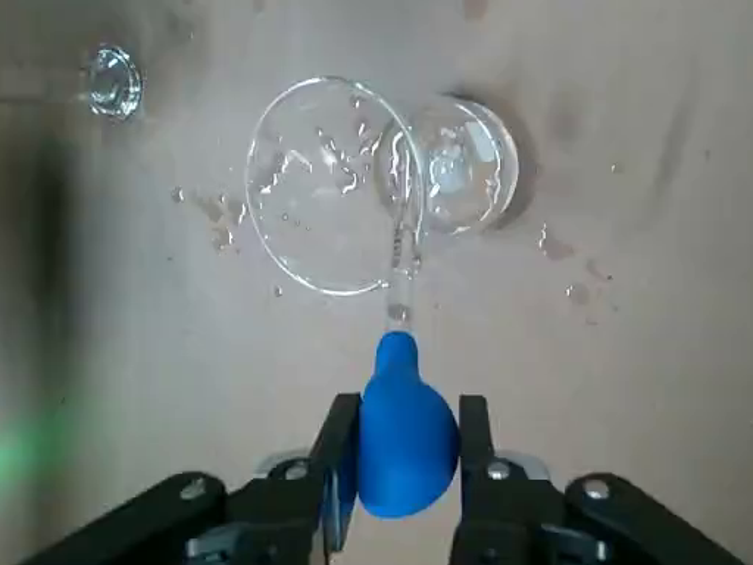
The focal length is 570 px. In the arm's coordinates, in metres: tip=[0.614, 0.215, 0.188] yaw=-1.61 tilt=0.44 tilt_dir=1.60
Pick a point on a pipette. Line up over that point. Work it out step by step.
Pipette: at (406, 436)
Where the gripper would land: (569, 275)
Error right in the image ≈ 0.010 m, ignoring height (the point only appears left of the landing spot because of the viewpoint)
Error up in the image ≈ 0.008 m, ignoring height (the point only appears below the landing spot because of the viewpoint)
Image right, in the arm's axes = (cos(yaw), sin(yaw)) = (cos(-1.61), sin(-1.61)) = (-0.039, -0.999)
Image up, in the arm's axes = (-sin(yaw), cos(yaw)) = (0.999, -0.039)
Move = error right · image right + error up · image up = 0.010 · (-0.039, -0.999) + 0.008 · (0.999, -0.039) = (0.008, -0.010) m
Target = tip + move = (0.614, 0.215) + (0.008, -0.010) = (0.622, 0.205) m
Distance to move = √(0.008² + (-0.010)²) = 0.013 m
Lined up before moving (within 0.02 m)? 0.013 < 0.02, so yes
